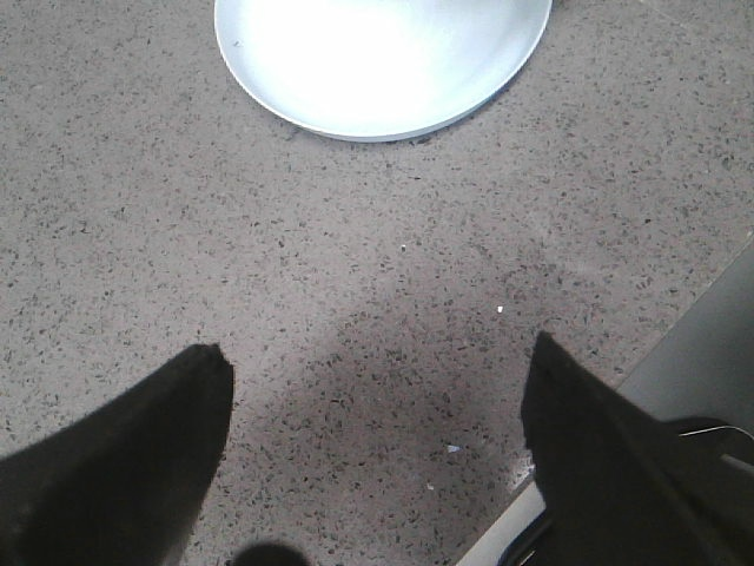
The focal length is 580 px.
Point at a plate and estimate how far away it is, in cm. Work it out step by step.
Location: (351, 70)
Endpoints: (231, 70), (516, 70)
Size in the image = 516 - 231 = 285 px
Physical size ≈ 15.0 cm
Depth = focal length × physical size / size in the image = 580 × 15.0 / 285 = 30.5 cm
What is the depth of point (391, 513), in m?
0.241
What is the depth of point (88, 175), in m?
0.318
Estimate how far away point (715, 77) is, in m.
0.297
